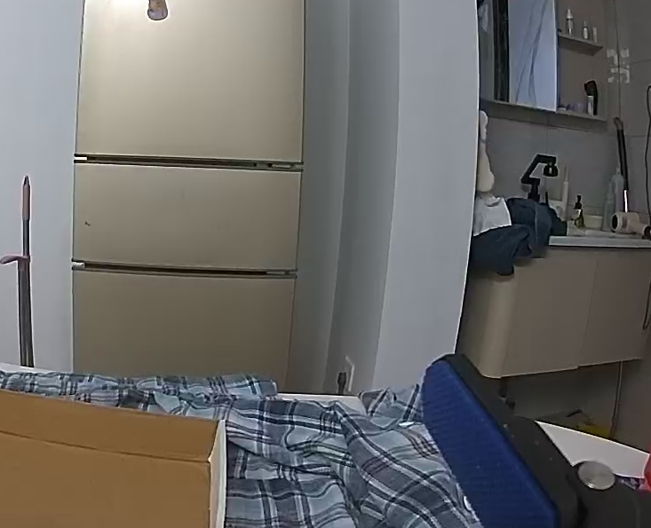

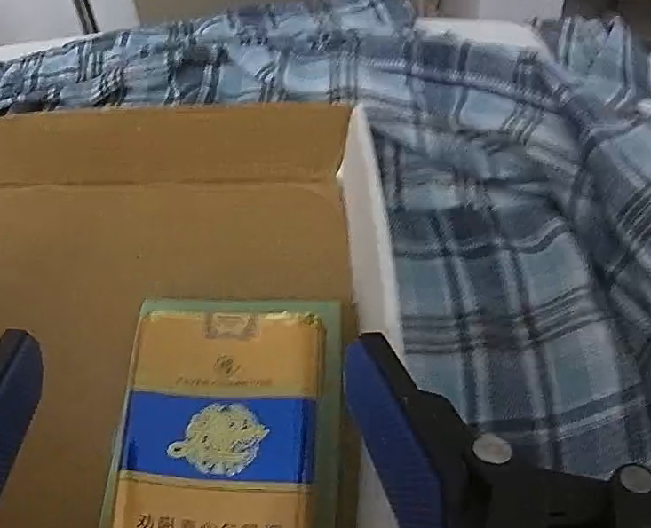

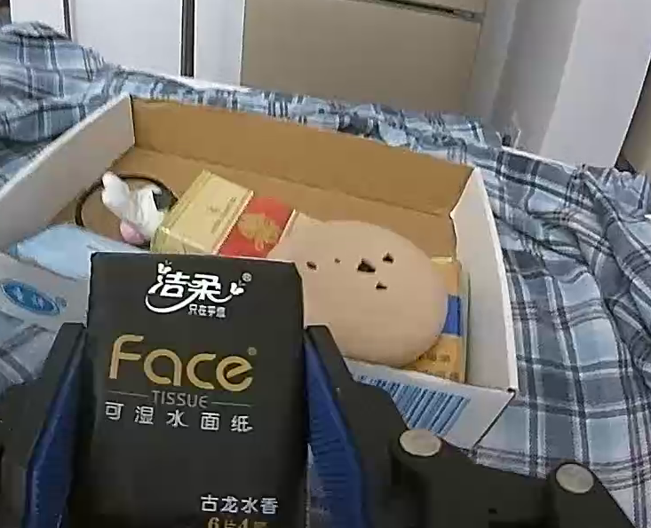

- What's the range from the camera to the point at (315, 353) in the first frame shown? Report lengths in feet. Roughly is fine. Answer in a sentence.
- I'd say 6 feet.
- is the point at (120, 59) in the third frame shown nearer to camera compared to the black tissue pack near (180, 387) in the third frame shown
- no
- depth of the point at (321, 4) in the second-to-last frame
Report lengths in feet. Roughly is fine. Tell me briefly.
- About 1 foot from the camera.
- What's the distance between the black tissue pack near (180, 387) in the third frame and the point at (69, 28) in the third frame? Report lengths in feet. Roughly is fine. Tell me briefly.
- Around 6 feet.
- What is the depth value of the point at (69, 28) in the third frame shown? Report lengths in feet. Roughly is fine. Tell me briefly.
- 5 feet or so.
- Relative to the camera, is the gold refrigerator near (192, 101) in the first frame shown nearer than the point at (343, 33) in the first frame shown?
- yes
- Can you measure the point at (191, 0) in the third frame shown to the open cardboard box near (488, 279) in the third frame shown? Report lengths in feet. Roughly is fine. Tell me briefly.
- Around 4 feet.
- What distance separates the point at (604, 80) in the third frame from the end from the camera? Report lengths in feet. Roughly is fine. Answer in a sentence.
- I'd estimate 6 feet.
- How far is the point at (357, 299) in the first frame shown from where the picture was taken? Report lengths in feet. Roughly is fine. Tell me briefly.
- 5 feet, roughly.
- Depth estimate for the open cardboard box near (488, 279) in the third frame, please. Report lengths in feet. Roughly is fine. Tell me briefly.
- Somewhere near 1 foot.
